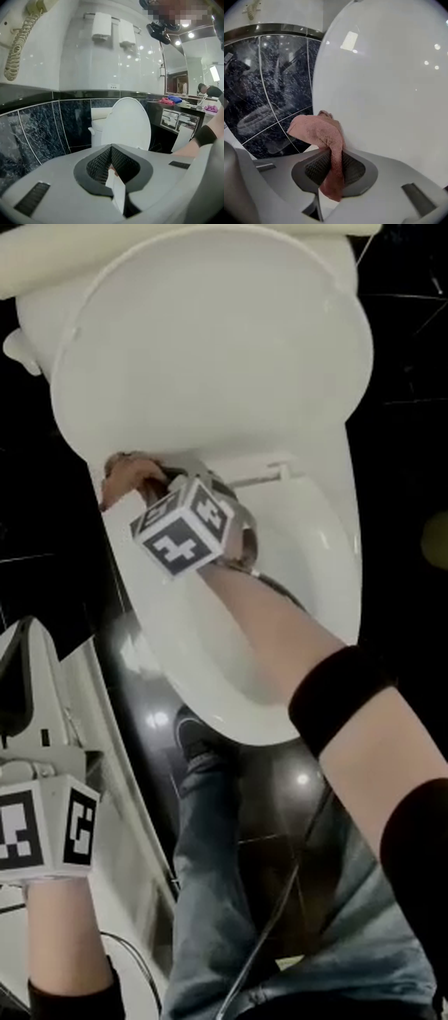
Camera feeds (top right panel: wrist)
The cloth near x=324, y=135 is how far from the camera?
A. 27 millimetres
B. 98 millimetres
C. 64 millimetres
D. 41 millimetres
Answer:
B
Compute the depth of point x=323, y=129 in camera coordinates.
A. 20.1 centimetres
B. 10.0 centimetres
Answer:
B
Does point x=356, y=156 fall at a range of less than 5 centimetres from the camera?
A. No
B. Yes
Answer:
A
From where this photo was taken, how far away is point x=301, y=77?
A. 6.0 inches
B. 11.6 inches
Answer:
B
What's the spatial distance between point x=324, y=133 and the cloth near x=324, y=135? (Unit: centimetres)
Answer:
0.4 centimetres.
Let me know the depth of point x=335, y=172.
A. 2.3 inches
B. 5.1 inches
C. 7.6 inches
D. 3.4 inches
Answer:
D
